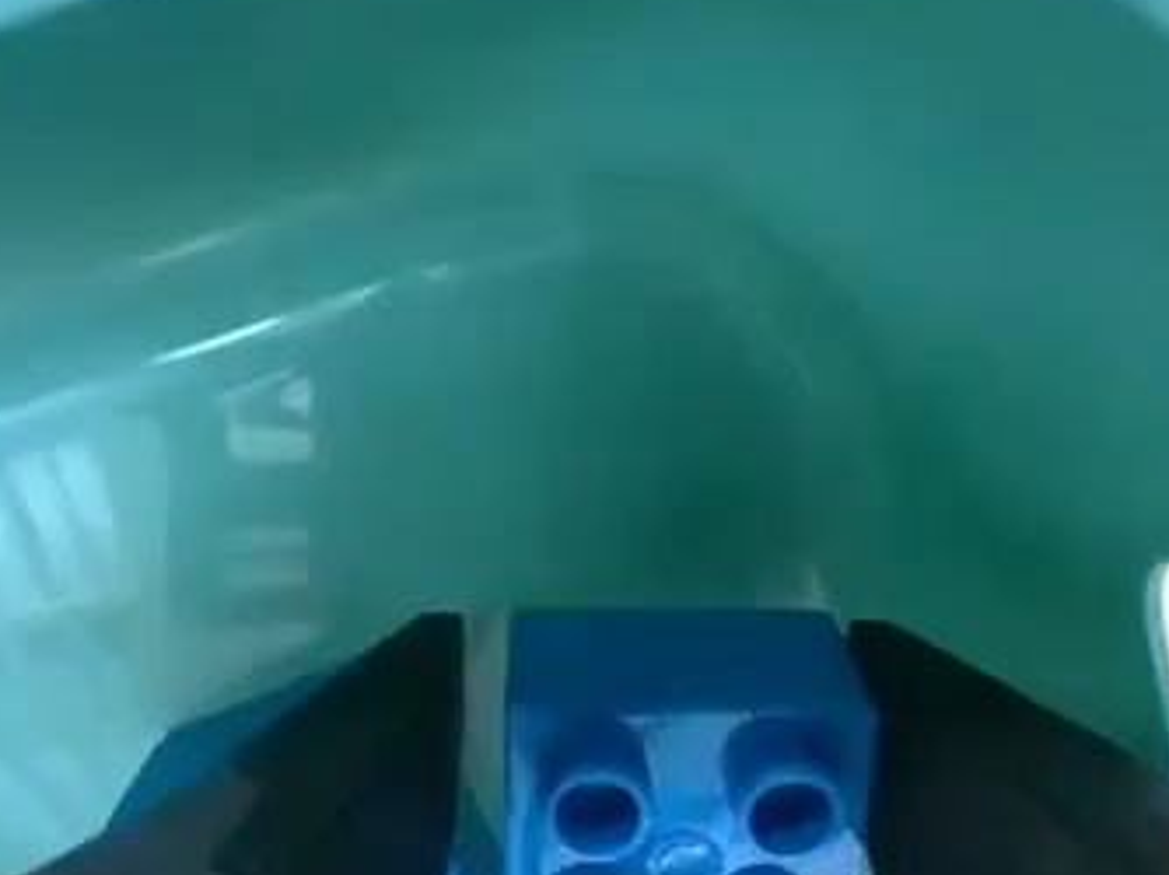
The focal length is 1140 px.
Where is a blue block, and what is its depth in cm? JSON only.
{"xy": [691, 722], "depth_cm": 9.1}
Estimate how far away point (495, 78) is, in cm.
10.9
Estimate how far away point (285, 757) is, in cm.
7.5
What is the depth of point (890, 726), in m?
0.09
